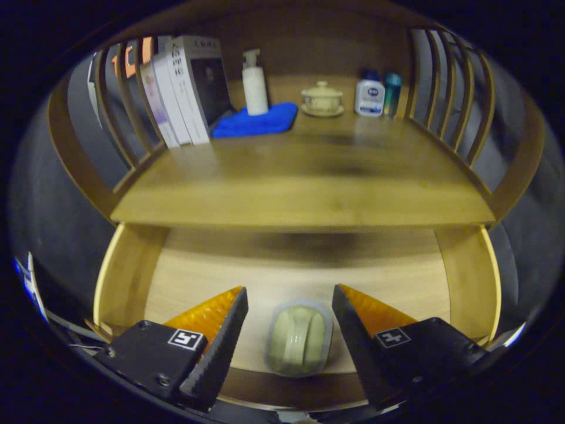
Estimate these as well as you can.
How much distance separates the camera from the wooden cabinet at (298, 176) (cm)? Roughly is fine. 20 cm.
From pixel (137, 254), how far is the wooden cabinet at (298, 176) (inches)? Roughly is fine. They're about 11 in apart.
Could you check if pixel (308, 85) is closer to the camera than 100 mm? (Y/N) N
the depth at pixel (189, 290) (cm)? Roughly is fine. About 24 cm.
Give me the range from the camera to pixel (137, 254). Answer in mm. About 228 mm from the camera.
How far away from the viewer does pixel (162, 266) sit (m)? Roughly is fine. Roughly 0.27 m from the viewpoint.
